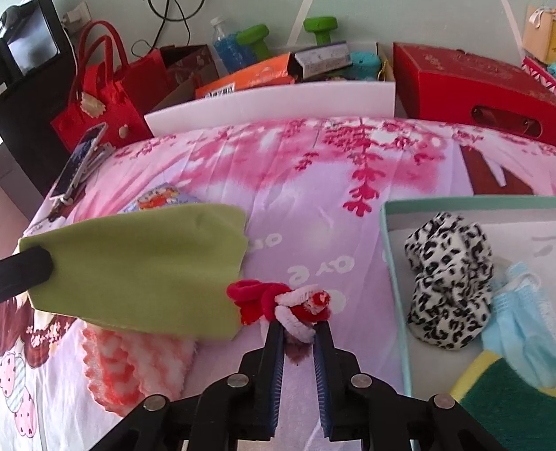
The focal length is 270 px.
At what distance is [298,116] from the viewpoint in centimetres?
36.2

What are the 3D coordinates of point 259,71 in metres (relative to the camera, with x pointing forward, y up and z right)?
(0.351, 0.225, -0.030)

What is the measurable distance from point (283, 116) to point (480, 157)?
0.860ft

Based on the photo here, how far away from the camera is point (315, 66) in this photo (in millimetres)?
343

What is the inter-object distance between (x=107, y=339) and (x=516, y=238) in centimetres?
30.9

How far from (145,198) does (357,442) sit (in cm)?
27.8

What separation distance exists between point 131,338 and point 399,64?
58.5 centimetres

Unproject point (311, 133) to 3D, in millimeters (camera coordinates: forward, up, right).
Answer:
(308, 110, 38)

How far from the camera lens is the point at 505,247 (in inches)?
6.21

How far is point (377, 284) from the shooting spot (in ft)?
0.556

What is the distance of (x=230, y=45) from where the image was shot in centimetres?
51.8

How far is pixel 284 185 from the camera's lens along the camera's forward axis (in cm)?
25.4

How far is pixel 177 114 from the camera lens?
40.5 cm

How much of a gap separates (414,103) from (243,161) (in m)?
0.286

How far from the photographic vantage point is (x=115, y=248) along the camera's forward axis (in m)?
0.133

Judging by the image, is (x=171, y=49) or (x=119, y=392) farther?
(x=171, y=49)

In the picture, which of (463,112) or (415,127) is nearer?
(415,127)

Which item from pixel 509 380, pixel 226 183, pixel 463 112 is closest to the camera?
pixel 509 380

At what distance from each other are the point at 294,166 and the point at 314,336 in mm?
195

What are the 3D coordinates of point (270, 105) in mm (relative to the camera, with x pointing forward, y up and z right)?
(362, 172, -13)

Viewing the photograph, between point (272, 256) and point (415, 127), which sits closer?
point (272, 256)

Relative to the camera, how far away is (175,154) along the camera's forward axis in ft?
1.140

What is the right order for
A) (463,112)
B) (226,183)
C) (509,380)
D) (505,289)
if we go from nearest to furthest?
(509,380) → (505,289) → (226,183) → (463,112)
